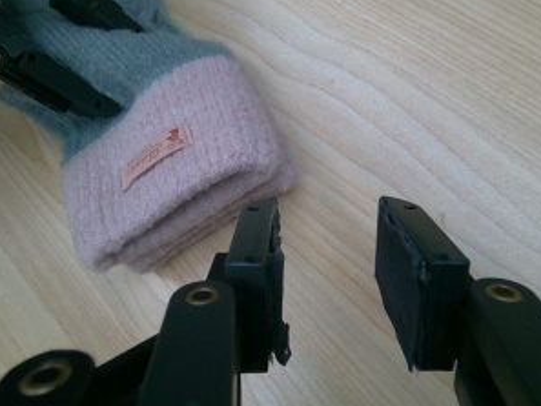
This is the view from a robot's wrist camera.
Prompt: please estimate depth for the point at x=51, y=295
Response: Approx. 175 millimetres

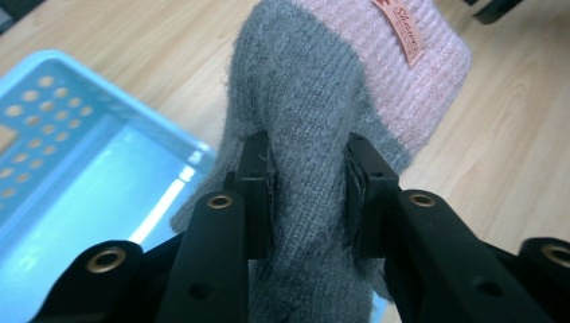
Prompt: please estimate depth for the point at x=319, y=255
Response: Approx. 86 millimetres

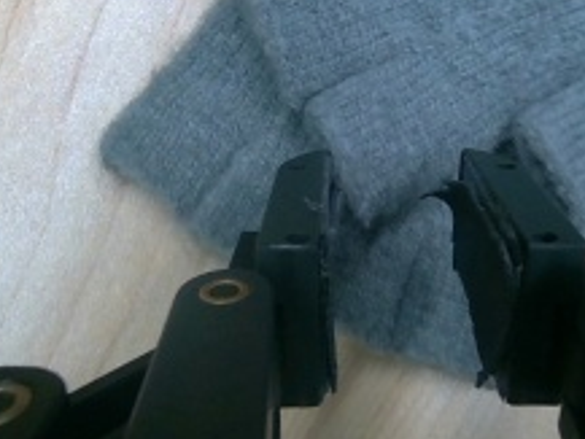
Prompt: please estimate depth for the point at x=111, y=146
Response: Approx. 123 millimetres

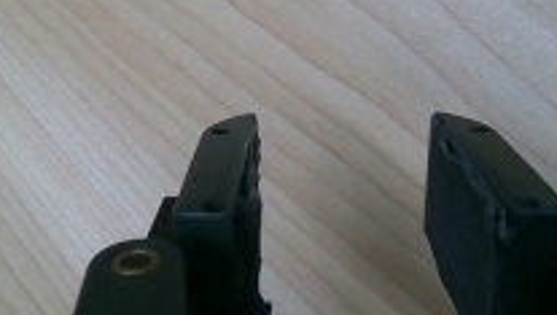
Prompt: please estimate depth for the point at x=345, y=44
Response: Approx. 143 millimetres

